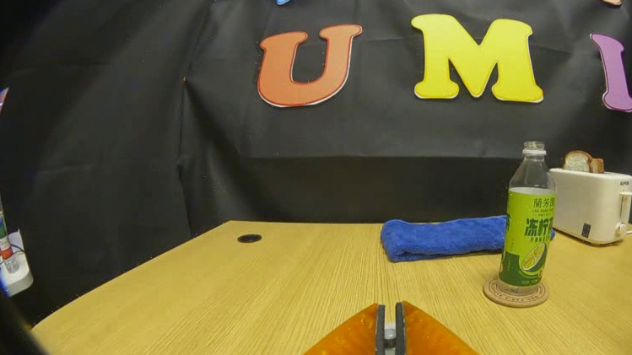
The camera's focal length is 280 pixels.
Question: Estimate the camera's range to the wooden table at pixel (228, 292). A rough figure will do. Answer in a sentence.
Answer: Measured from the camera, the wooden table at pixel (228, 292) is 0.33 m away.

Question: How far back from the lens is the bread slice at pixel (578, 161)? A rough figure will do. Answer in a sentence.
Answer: From where the picture was taken, the bread slice at pixel (578, 161) is about 0.36 m away.

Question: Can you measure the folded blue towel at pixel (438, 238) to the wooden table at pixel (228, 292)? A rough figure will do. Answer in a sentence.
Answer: In the real scene, the folded blue towel at pixel (438, 238) and the wooden table at pixel (228, 292) are separated by 0.36 m, point to point.

